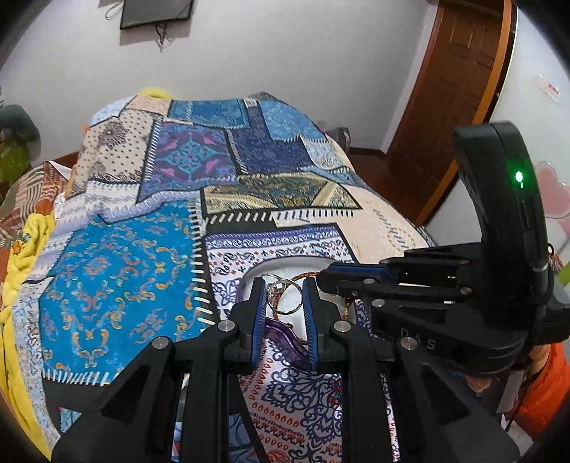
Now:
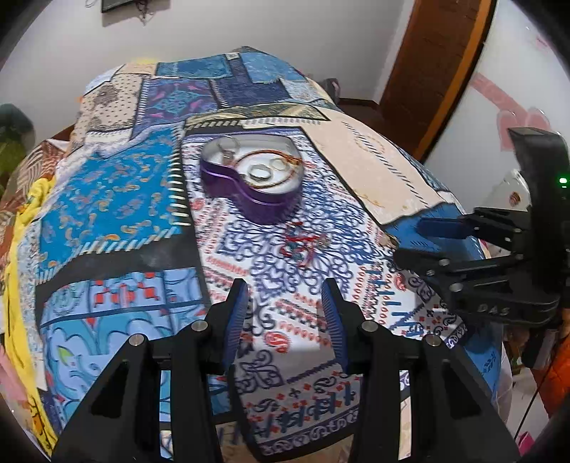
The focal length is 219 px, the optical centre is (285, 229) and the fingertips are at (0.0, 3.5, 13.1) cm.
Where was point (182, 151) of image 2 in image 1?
[209, 262]
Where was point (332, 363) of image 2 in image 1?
out of view
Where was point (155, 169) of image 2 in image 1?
[173, 274]
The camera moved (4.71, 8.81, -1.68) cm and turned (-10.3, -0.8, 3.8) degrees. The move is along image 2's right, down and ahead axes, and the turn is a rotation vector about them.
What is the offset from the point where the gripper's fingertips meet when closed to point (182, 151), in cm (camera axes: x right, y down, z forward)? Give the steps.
Same point in image 1: (209, 262)
Lens distortion: too large to triangulate
Depth by eye ≈ 21.9 cm
Right of the camera ≈ -11.7 cm
Down from the camera ≈ -8.8 cm
Offset = (right, down, depth) - fingertips = (-11.7, -8.8, 21.9) - (0.0, 3.5, 13.1) = (-11.7, -12.3, 8.8) cm
Between the fingers? no
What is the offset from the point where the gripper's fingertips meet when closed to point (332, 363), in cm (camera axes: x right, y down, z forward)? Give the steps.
Same point in image 1: out of view, so can't triangulate
Depth by eye ≈ 11.9 cm
Right of the camera ≈ 3.0 cm
Down from the camera ≈ 8.5 cm
Offset = (right, down, depth) - fingertips = (3.0, 8.5, 11.9) - (0.0, 3.5, 13.1) = (3.0, 5.0, -1.2) cm
Between the fingers? no
